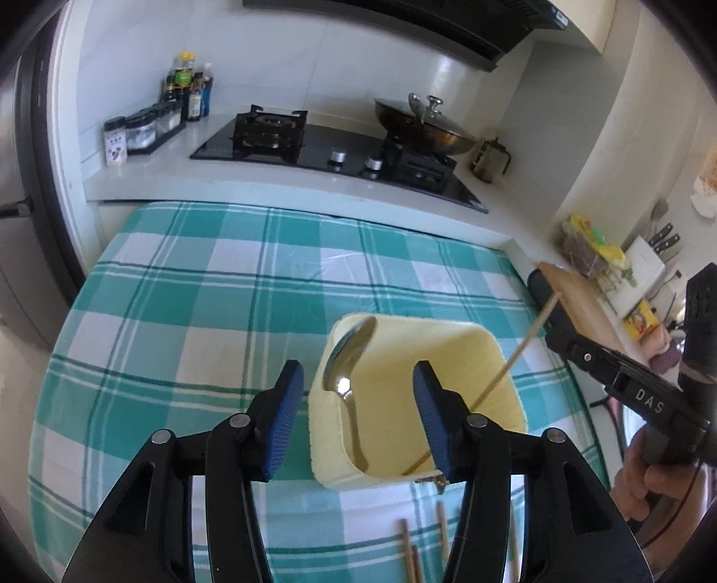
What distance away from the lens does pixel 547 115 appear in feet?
2.112

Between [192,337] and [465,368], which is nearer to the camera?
[465,368]

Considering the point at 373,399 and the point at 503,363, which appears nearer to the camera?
the point at 503,363

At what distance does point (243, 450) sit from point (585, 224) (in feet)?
3.272

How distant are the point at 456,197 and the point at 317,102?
1.995 ft

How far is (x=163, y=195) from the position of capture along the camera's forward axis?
0.416m

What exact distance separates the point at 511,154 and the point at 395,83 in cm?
51.8

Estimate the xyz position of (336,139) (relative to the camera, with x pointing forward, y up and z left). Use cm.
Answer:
(73.3, 46.9, 5.7)

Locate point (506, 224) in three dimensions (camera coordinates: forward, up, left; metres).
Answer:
(0.669, 0.201, -0.416)

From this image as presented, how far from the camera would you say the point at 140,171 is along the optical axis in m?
0.392

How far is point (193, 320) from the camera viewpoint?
300 millimetres

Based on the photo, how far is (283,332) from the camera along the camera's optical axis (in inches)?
13.02

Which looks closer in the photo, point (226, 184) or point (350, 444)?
point (350, 444)

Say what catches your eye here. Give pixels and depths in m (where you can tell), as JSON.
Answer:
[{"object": "metal spoon", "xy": [347, 363]}, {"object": "cream square container", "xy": [484, 372], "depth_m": 0.238}, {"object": "chopstick", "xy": [520, 352]}]

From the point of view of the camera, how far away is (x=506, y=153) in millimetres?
846

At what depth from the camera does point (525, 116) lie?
2.451 feet

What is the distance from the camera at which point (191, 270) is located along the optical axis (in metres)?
0.348

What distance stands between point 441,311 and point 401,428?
218 millimetres
